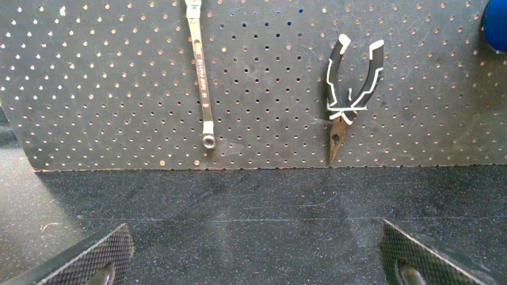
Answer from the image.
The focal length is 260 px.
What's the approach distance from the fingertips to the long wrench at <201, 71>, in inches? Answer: Around 9.3 in to go.
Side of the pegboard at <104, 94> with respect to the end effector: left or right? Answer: Left, no doubt.
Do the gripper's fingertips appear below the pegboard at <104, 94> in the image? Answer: Yes.
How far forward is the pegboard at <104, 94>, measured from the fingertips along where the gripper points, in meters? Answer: Looks like 0.246 m.
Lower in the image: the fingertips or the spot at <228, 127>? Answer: In the image, the fingertips appear lower than the spot at <228, 127>.
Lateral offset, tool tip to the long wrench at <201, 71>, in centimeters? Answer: 7.1 cm left to line up with the long wrench at <201, 71>.
